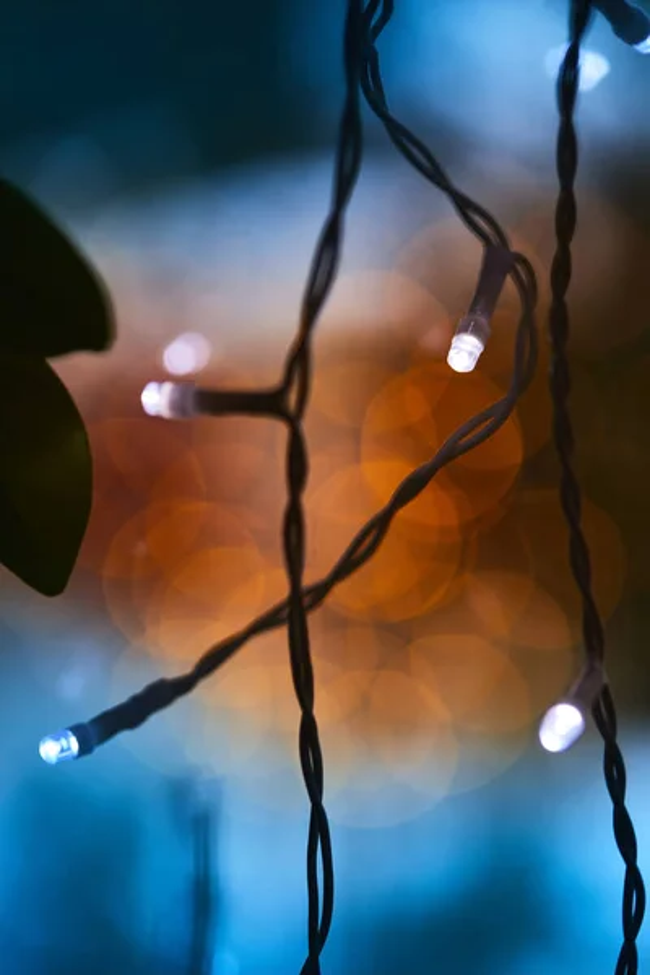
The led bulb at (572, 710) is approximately 0.7 centimeters in width.
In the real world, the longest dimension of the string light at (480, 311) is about 2.7 centimeters.
